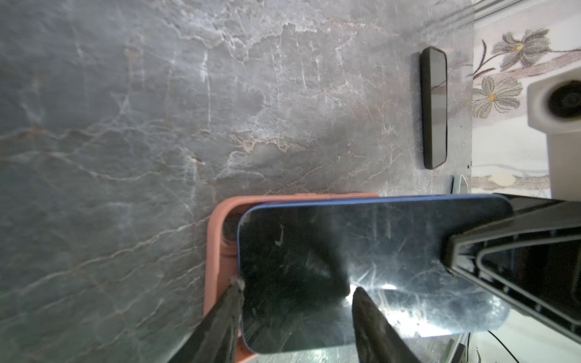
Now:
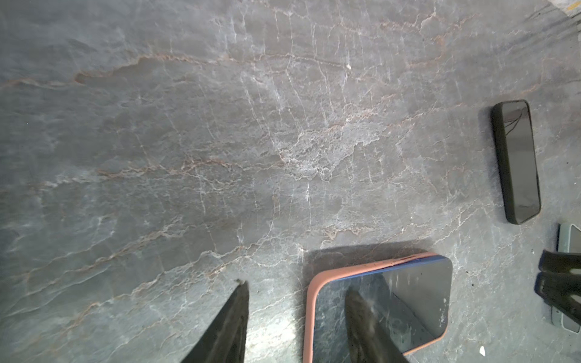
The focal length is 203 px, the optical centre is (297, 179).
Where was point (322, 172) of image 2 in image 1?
[232, 44]
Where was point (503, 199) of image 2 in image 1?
[423, 145]
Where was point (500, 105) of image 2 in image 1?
[429, 49]
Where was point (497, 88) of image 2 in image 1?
[425, 36]
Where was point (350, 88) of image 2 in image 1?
out of view
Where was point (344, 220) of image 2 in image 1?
[267, 127]
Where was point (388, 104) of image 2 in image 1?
out of view
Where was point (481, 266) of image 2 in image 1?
hidden
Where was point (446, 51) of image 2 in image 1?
out of view
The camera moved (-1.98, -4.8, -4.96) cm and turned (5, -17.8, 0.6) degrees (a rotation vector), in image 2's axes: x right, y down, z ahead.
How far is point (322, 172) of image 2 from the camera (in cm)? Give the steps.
Same point in image 1: (232, 44)
Lens distortion: small, but non-square pixels can throw off triangulation
Estimated depth ≈ 16.0 cm
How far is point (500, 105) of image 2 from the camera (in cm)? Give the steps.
Same point in image 1: (429, 49)
Lens distortion: small, but non-square pixels can throw off triangulation
Estimated depth ≈ 25.5 cm
